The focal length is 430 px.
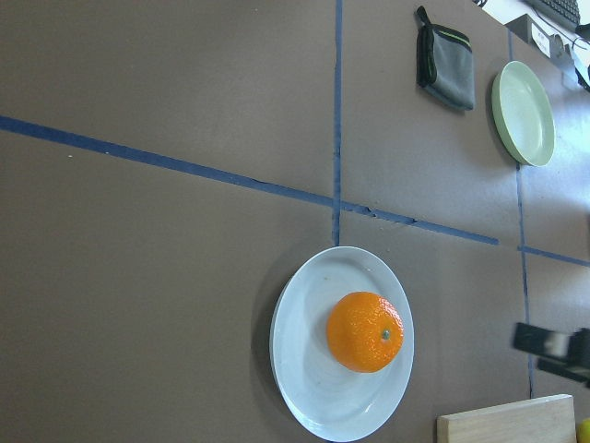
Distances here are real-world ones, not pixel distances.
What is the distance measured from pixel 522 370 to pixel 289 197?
0.476 metres

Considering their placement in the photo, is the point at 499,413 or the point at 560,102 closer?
the point at 499,413

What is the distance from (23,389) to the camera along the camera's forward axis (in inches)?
11.04

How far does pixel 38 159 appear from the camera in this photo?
305 millimetres

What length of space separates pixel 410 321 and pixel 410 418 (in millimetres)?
112

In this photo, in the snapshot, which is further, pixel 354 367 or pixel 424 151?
pixel 424 151

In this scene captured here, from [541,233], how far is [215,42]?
0.636 meters

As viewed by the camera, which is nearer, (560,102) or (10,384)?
(10,384)

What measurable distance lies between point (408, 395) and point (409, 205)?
227 millimetres

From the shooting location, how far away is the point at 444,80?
1.959ft

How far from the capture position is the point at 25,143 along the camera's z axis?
0.301 metres

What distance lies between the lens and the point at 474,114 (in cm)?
66.8

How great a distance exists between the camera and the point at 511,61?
2.526 feet

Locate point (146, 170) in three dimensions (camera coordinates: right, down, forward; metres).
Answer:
(-0.122, -0.044, 0.349)

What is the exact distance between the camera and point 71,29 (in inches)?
13.01

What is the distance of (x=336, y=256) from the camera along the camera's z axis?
1.450ft

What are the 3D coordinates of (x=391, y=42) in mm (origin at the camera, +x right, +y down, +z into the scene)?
(127, -240, 567)

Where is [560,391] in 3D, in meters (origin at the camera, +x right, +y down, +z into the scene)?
(0.441, 0.278, 0.708)

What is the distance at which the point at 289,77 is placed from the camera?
454 millimetres

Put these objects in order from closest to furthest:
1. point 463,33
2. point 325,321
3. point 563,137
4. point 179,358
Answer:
point 179,358, point 325,321, point 463,33, point 563,137

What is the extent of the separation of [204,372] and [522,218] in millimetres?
590

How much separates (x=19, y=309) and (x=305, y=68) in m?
0.351

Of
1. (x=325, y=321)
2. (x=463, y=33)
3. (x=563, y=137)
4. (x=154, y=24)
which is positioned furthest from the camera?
(x=563, y=137)
